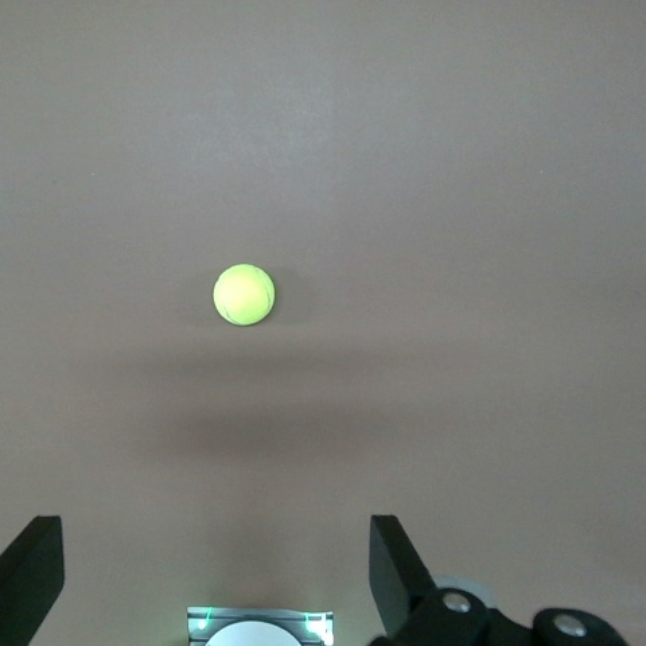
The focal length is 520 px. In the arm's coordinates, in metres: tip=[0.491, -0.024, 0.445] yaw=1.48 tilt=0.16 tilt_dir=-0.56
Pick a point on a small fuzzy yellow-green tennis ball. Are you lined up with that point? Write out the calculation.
Small fuzzy yellow-green tennis ball: pixel (242, 295)
Going straight down, the gripper lands at: (270, 298)
Offset right in the image ~ -0.028 m
Offset up in the image ~ 0.006 m
Image right, in the arm's axes = (cos(yaw), sin(yaw)) = (cos(1.48), sin(1.48)) = (0.091, 0.996)
Image up, in the arm's axes = (-sin(yaw), cos(yaw)) = (-0.996, 0.091)
Move = offset right * image right + offset up * image up = -0.028 * (0.091, 0.996) + 0.006 * (-0.996, 0.091) = (-0.009, -0.027) m
Target = tip + move = (0.491, -0.024) + (-0.009, -0.027) = (0.482, -0.051) m
Length of the move = sqrt((-0.009)**2 + (-0.027)**2) = 0.028 m
Lined up (within 0.02 m)? 0.028 >= 0.02, so no
